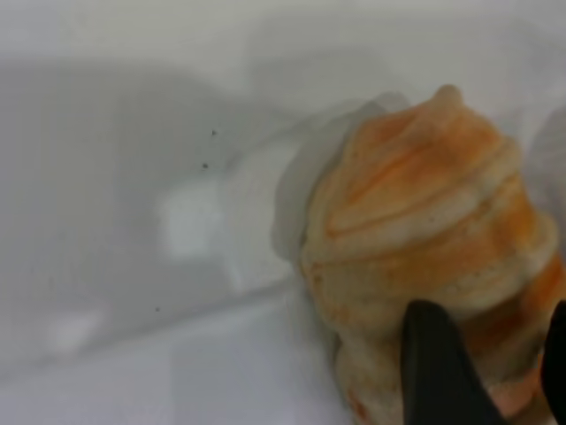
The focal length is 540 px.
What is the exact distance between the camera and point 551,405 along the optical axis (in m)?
0.126

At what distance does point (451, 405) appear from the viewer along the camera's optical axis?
85mm

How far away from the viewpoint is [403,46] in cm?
17.8

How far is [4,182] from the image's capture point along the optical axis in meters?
0.136

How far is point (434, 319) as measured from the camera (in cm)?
11.4

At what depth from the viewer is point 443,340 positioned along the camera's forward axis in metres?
0.105

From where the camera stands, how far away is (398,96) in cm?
17.8

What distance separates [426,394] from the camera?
8.8 cm

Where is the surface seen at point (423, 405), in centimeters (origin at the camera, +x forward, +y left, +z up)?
(8.4, -2.1, -2.9)

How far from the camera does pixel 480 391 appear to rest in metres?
0.089
